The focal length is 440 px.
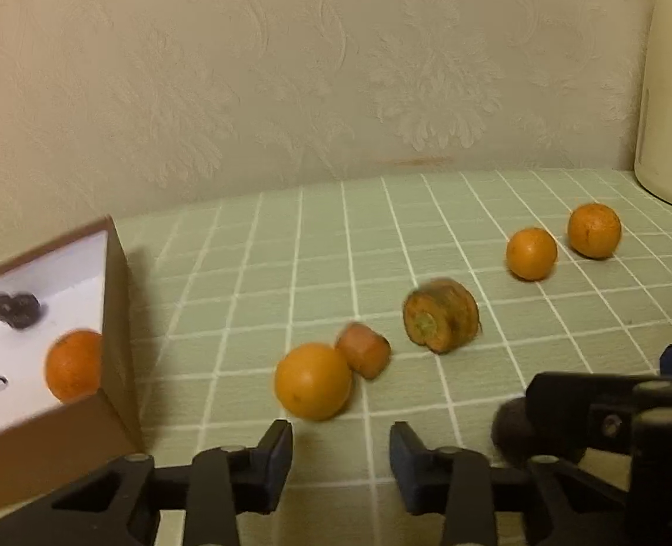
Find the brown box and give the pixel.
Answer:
(117, 305)

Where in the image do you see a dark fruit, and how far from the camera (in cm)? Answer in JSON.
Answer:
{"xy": [17, 310], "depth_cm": 25.7}

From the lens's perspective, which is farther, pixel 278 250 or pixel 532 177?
pixel 532 177

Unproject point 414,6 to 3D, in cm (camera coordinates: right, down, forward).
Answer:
(6.8, -24.4, 34.1)

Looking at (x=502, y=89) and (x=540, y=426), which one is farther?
(x=502, y=89)

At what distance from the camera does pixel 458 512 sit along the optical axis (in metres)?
0.07

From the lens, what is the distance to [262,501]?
0.10 meters

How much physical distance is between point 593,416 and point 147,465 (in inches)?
4.32

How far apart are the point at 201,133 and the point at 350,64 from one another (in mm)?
154

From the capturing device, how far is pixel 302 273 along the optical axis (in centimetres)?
28.0

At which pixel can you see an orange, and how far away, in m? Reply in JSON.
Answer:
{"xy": [314, 381], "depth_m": 0.168}

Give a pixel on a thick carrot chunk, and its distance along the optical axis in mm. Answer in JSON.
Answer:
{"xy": [441, 313], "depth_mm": 193}

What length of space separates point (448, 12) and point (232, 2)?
0.19 m

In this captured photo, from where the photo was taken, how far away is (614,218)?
0.24 metres

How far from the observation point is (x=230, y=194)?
432 millimetres

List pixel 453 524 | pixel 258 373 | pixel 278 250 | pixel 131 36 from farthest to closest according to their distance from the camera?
pixel 131 36, pixel 278 250, pixel 258 373, pixel 453 524

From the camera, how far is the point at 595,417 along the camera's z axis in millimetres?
94

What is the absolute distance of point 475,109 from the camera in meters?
0.39

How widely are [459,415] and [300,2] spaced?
1.163 ft

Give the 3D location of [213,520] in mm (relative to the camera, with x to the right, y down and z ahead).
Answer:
(-22, 42, 65)

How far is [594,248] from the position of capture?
24.9 centimetres
